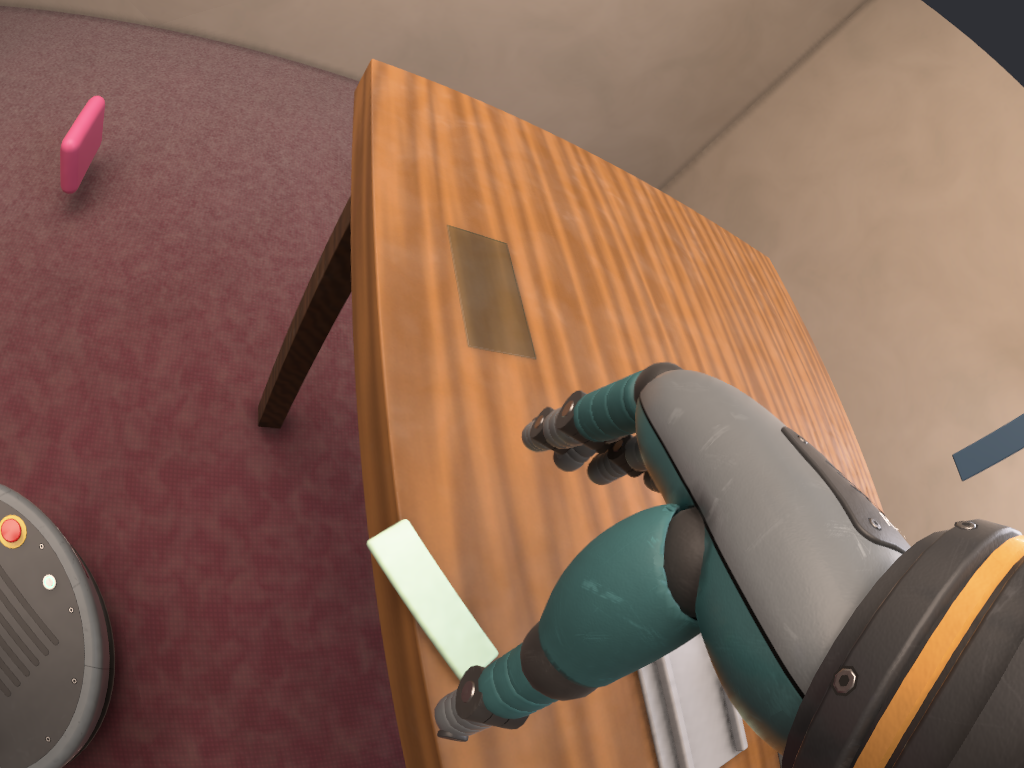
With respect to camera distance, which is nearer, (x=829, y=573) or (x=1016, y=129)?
(x=829, y=573)

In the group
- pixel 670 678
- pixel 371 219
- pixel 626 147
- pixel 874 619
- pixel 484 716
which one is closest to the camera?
pixel 874 619

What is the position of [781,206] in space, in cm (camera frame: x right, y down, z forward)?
(123.1, -81.1, 211.0)

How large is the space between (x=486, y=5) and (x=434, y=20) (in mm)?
206

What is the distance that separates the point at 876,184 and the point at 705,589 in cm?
236.8

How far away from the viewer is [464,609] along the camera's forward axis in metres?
0.260

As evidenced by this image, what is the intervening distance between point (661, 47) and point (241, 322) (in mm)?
2014

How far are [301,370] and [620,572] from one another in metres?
0.853

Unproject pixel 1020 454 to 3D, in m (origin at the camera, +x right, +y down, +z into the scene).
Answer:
(1.725, 0.239, 1.193)

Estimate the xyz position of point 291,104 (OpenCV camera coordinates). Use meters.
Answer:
(-0.762, -0.966, 1.544)

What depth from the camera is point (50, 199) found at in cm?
88.7

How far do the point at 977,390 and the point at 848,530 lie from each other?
2.040 metres

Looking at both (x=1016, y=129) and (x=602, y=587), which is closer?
(x=602, y=587)

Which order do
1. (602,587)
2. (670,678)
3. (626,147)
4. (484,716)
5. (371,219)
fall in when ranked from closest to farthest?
(602,587) < (484,716) < (670,678) < (371,219) < (626,147)

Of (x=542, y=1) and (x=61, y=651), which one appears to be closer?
(x=61, y=651)

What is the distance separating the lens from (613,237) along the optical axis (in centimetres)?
58.2

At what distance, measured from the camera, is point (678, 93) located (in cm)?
215.7

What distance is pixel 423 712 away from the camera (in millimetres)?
230

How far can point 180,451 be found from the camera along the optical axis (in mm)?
876

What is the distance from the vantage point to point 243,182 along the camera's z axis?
1.272 m

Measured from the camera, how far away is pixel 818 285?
194.5cm

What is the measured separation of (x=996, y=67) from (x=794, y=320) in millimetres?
1861

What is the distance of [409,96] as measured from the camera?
49.5 centimetres
